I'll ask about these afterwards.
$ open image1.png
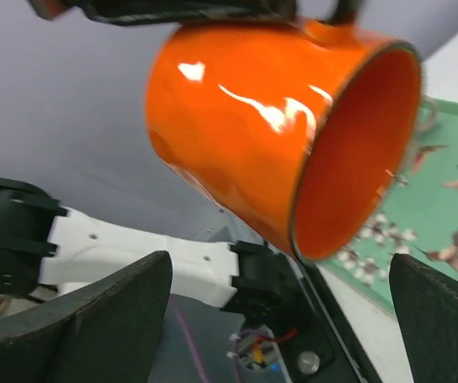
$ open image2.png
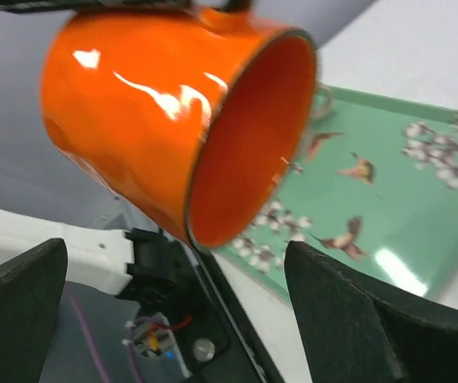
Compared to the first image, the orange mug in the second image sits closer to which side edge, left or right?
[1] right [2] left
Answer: 2
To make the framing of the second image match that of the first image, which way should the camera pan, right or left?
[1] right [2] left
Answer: 2
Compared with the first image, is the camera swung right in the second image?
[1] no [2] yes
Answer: 2
